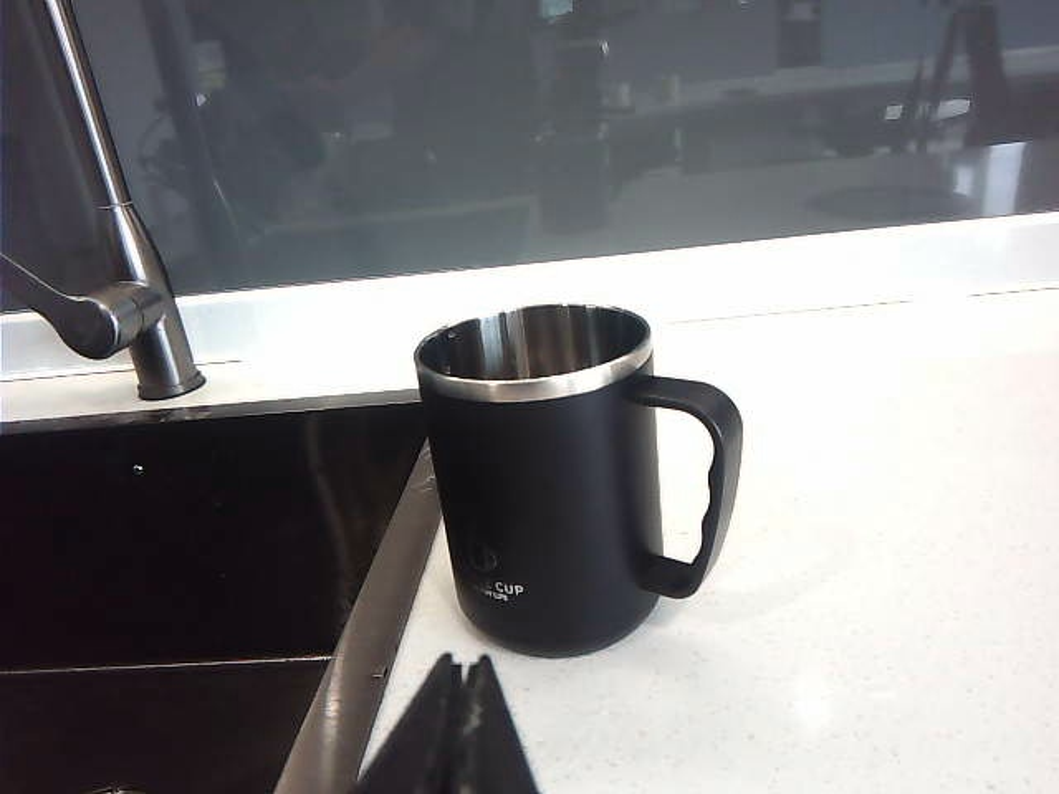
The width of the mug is 4.1 inches.
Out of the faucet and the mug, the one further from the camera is the faucet.
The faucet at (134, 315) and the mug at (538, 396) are 16.3 inches apart.
